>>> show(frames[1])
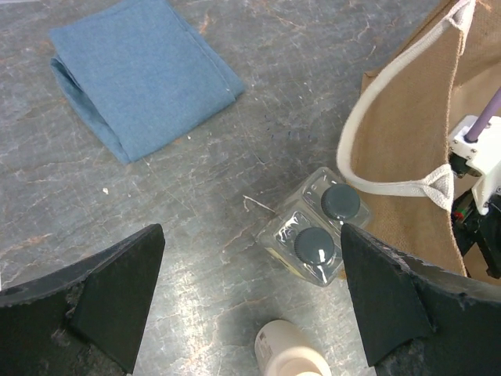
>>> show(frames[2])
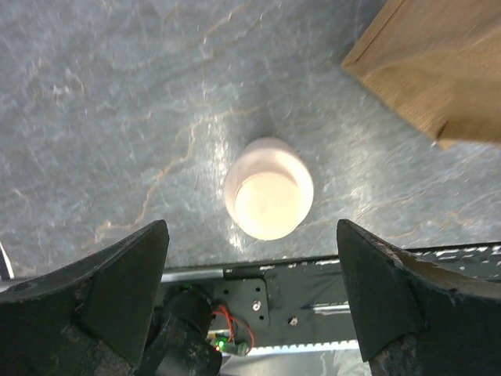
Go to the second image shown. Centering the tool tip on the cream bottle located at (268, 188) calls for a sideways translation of 11 mm to the right.
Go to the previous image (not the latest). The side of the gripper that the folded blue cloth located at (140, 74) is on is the left.
